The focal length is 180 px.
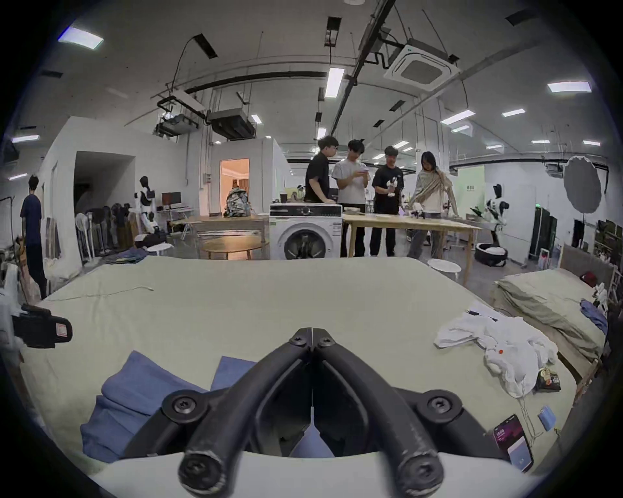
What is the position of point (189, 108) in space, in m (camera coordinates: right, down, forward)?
(-3.237, -3.757, 3.231)

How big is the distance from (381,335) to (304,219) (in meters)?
1.14

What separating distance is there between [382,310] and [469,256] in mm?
2057

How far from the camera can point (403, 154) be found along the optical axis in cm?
669.0

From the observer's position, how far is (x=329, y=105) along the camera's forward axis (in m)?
6.40

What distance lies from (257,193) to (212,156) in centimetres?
230.2

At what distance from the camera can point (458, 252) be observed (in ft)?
10.77

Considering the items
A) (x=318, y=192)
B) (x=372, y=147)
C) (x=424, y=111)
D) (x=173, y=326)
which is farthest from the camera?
(x=372, y=147)

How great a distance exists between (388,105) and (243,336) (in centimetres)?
888.5

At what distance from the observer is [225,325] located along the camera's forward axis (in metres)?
0.44

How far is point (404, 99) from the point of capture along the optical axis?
4961mm

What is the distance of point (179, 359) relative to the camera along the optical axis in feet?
0.97

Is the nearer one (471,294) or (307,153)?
(471,294)

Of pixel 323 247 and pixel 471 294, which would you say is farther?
pixel 323 247

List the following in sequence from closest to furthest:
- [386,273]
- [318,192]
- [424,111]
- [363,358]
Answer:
[363,358]
[386,273]
[318,192]
[424,111]

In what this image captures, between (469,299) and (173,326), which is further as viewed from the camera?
(469,299)

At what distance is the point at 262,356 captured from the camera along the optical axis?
13.88 inches

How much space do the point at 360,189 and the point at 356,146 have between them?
22.53 inches

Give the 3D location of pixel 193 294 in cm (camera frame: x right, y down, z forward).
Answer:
(-42.8, 16.4, 57.2)

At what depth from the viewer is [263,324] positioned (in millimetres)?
460

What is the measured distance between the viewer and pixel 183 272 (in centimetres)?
74.3

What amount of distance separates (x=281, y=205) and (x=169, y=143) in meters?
5.91

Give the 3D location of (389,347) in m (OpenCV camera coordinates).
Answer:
(0.183, 0.231, 0.370)
